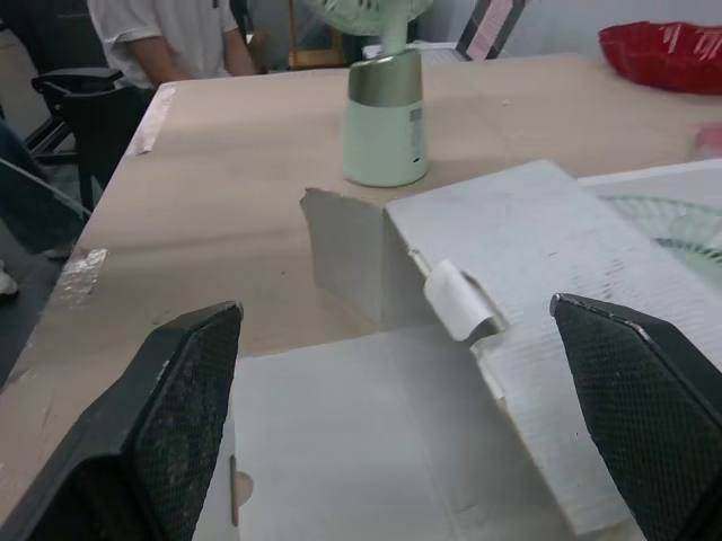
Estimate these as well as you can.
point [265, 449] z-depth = 201 mm.
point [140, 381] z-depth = 65 mm.
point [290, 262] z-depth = 306 mm.
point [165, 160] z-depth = 437 mm.
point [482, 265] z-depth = 163 mm.
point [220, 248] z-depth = 322 mm.
